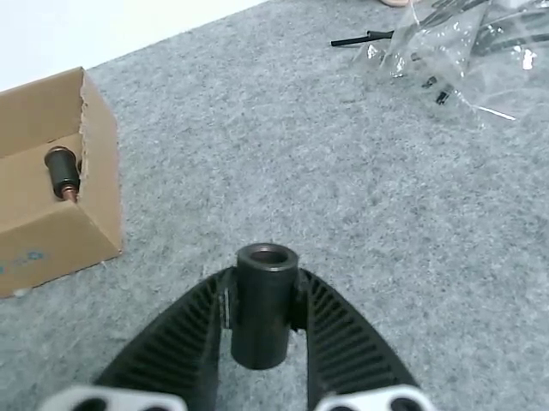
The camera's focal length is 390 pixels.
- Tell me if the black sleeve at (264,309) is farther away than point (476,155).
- No.
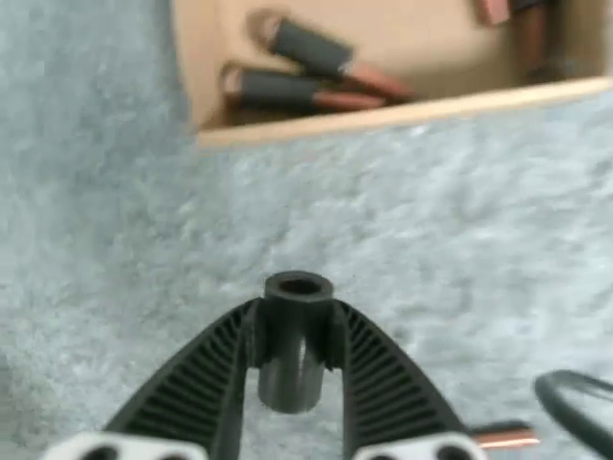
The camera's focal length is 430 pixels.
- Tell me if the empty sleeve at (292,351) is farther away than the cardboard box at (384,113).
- No.
